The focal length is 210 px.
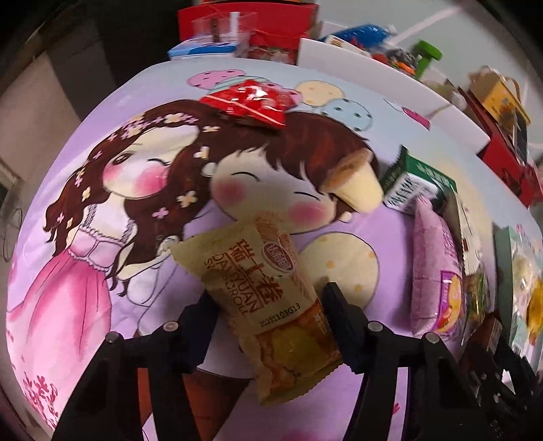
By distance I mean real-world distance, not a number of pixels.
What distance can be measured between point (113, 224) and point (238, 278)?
0.394ft

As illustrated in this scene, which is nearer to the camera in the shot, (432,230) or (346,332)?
(346,332)

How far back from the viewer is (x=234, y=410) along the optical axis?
9.4cm

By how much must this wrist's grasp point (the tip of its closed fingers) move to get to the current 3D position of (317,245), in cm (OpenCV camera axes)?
(3.1, -2.7, 0.3)

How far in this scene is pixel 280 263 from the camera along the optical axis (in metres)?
0.091

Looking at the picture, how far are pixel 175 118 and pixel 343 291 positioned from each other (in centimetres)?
20.6

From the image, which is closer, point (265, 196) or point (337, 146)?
point (265, 196)

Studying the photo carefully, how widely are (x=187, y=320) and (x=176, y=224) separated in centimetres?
7.5

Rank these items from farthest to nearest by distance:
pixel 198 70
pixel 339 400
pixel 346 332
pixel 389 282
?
pixel 198 70, pixel 389 282, pixel 339 400, pixel 346 332

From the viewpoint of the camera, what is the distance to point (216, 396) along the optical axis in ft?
0.318

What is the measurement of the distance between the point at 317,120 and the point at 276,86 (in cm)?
7.5

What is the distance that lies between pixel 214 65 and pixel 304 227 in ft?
0.892

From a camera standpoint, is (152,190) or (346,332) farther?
(152,190)

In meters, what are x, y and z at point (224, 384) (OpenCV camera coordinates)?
(-0.028, 0.093, 0.101)

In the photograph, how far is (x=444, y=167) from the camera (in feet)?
0.602

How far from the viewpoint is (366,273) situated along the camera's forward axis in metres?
0.129

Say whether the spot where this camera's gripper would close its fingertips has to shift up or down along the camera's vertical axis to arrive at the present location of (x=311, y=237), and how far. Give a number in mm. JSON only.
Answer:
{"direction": "up", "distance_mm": 32}

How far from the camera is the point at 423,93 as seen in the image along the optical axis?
21.7cm

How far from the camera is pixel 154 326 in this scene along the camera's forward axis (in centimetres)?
11.0

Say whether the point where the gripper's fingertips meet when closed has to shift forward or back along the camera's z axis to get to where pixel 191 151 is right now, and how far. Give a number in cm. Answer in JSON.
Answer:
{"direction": "forward", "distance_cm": 2.0}

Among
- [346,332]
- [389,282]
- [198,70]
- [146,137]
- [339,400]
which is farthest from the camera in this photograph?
[198,70]

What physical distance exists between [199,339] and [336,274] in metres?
0.090

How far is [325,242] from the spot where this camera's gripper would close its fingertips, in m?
0.047

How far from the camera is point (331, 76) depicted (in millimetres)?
228

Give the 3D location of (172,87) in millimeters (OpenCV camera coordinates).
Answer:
(-120, -179, 189)

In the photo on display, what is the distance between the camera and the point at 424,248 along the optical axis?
11.8 cm

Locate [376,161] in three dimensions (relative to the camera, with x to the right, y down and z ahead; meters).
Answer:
(0.100, -0.068, 0.170)
